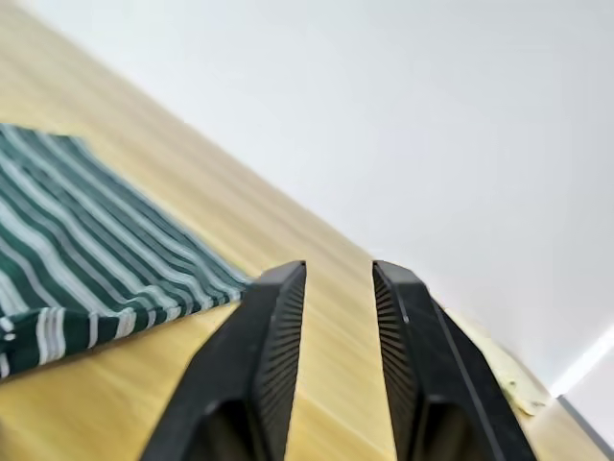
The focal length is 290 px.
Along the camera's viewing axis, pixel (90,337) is sixteen centimetres out.
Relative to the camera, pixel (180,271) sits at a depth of twenty-six centimetres.
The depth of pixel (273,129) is sixty centimetres.
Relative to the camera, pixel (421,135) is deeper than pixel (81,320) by forty-two centimetres.
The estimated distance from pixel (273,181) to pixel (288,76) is twenty centimetres.
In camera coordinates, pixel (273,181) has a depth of sixty-four centimetres.
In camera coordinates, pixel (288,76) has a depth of fifty-six centimetres.
